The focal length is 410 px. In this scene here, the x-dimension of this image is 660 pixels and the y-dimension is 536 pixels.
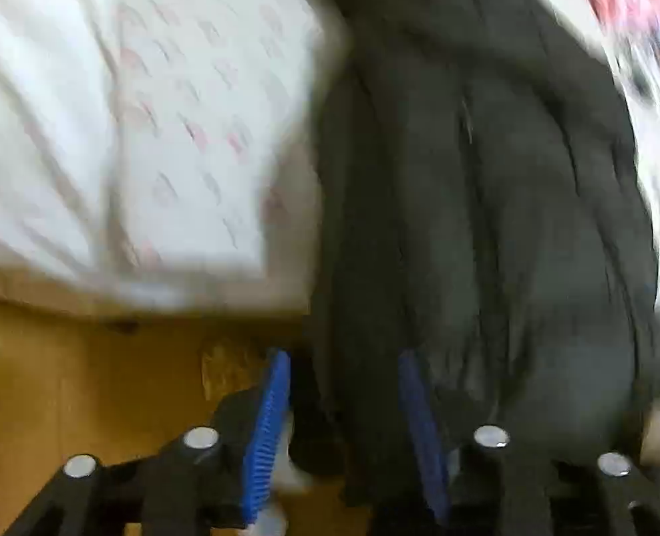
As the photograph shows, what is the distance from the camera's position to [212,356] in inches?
25.44

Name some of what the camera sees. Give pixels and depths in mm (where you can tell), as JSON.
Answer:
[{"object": "wooden floor", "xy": [44, 414], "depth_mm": 528}, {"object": "black puffer jacket", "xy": [477, 160]}, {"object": "white cherry-print cover", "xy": [184, 80], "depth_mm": 218}]

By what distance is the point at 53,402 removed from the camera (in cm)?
54.1

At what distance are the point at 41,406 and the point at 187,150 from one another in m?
0.58

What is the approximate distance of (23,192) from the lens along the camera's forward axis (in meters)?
0.19

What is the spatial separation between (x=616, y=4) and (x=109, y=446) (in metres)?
1.52

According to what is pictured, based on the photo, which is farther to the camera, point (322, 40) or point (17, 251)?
point (322, 40)

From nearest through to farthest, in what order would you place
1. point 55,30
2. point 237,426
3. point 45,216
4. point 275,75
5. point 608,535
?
point 608,535, point 237,426, point 55,30, point 45,216, point 275,75

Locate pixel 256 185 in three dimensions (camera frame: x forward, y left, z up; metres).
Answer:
(0.247, 0.045, 0.050)

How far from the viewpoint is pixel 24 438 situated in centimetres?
50.0

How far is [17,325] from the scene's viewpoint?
1.753 ft

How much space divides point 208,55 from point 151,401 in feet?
1.87

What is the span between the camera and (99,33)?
17.9 cm

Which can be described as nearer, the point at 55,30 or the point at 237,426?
the point at 237,426

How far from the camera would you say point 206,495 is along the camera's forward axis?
0.07 meters

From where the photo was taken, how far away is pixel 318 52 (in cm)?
28.4

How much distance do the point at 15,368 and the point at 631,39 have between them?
1670 millimetres

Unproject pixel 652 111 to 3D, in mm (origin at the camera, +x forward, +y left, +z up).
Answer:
(795, -865, 419)
